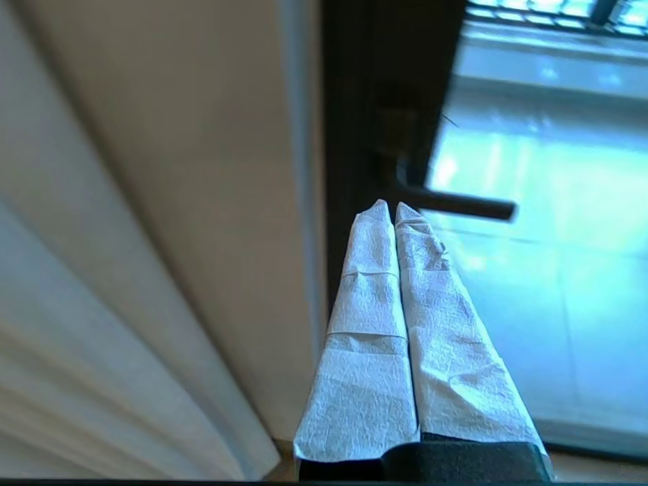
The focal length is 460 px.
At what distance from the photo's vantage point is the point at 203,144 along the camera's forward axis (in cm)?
34.6

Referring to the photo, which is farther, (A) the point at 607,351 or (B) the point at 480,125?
(B) the point at 480,125

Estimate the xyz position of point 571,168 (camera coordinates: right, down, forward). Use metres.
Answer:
(0.988, -0.294, 1.754)

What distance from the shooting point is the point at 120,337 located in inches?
18.59

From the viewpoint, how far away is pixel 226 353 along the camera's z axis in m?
0.68

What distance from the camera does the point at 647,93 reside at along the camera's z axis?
5.923ft

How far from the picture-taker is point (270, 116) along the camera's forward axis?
31.2 centimetres

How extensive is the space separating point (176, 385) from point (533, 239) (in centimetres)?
138.8

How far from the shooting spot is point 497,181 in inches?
67.64

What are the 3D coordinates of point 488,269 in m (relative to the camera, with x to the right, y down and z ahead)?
(0.566, 0.095, 1.523)

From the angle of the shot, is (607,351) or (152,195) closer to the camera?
(152,195)

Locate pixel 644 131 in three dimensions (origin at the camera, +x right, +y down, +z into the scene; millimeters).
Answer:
(1357, -473, 1844)

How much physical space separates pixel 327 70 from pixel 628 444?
134.7 cm

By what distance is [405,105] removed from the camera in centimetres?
38.6

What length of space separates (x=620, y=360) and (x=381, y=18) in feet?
4.72

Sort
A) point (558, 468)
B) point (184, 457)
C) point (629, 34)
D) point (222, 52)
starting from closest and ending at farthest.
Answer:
point (222, 52)
point (184, 457)
point (558, 468)
point (629, 34)

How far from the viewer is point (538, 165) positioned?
69.47 inches

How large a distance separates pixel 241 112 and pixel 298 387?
56.1cm

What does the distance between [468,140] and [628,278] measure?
78.5cm

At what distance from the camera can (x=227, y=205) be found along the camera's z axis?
396 mm

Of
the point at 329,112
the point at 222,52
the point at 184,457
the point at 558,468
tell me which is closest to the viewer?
the point at 222,52

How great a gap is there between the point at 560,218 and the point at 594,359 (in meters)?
0.53

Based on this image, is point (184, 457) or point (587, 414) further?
point (587, 414)
